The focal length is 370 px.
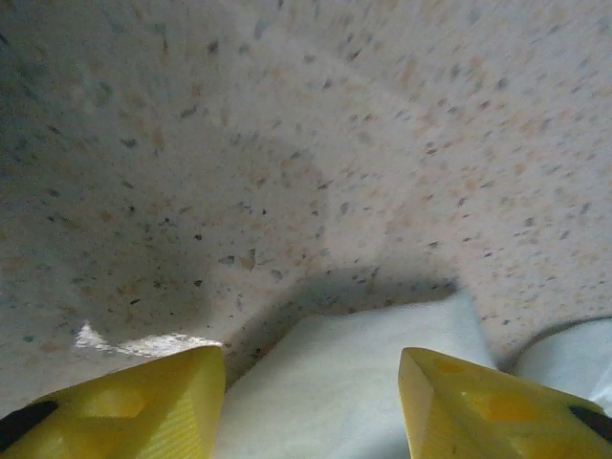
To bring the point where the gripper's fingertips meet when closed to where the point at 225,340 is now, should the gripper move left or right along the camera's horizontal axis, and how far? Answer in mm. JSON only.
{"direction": "left", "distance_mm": 24}

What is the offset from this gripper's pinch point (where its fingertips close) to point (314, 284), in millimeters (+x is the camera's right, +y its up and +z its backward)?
(1, 18, -16)

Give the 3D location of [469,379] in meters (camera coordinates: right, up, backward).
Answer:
(0.032, -0.029, -0.072)

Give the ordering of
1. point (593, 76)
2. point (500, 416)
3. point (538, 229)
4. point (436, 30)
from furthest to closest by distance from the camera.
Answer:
point (538, 229) → point (593, 76) → point (436, 30) → point (500, 416)

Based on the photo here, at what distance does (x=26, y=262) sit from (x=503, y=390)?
101mm

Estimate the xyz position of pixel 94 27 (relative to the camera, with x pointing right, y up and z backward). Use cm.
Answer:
(-3.9, 3.7, -6.8)

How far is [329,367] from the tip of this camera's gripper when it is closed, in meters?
0.030

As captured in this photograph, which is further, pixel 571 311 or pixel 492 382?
pixel 571 311

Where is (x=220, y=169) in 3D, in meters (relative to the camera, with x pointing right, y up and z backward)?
(-0.020, 0.014, -0.086)

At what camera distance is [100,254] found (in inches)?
3.34

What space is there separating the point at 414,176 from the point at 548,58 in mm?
51

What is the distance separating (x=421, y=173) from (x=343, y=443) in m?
0.099

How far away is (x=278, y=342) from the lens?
113 millimetres

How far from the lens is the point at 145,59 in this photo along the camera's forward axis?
7.3cm

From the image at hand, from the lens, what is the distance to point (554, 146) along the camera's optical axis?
0.119 meters

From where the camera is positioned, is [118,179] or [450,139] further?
[450,139]

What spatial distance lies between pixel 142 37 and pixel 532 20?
0.098 metres

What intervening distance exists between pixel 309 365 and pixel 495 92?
3.84 inches

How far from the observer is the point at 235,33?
7.6 cm

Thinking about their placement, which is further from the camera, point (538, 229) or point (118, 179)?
point (538, 229)

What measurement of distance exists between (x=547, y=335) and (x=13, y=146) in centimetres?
20.0

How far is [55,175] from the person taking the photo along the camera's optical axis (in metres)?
0.075

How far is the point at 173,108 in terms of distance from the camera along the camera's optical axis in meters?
0.078

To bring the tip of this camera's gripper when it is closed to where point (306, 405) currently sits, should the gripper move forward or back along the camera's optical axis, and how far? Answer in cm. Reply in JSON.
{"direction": "forward", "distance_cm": 2.9}

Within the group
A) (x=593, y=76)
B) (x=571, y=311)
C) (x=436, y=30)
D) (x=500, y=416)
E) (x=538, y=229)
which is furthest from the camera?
(x=571, y=311)

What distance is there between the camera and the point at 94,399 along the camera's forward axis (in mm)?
65

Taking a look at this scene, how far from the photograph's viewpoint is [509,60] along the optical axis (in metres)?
0.101
